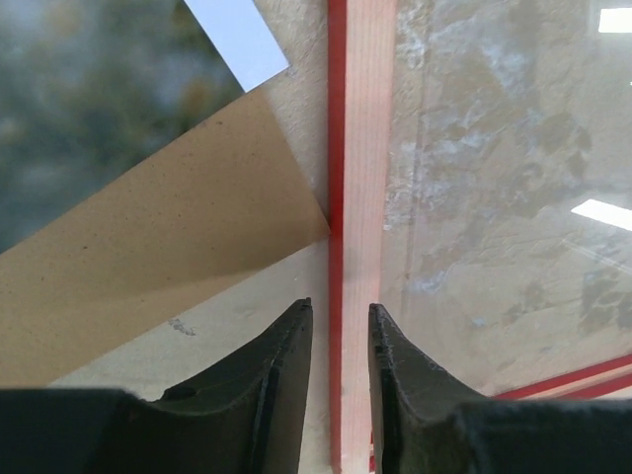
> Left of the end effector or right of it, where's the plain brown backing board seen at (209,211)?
left
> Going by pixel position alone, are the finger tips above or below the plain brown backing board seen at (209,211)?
below
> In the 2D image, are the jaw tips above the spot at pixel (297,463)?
yes
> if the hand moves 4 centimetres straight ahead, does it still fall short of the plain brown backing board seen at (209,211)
no
